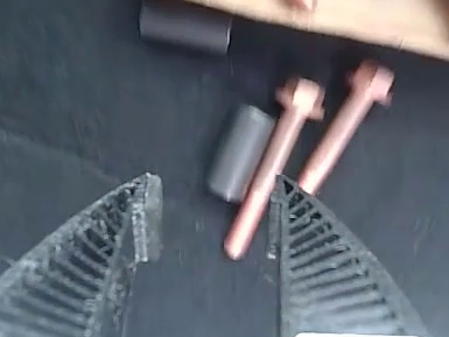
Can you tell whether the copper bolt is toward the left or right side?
right

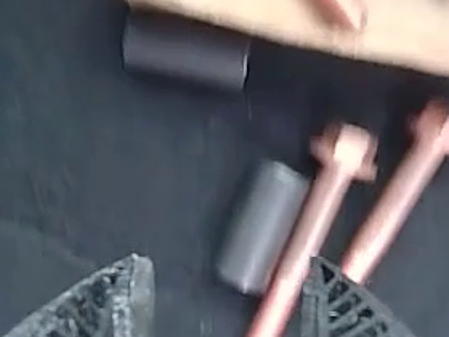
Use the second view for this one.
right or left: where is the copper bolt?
right

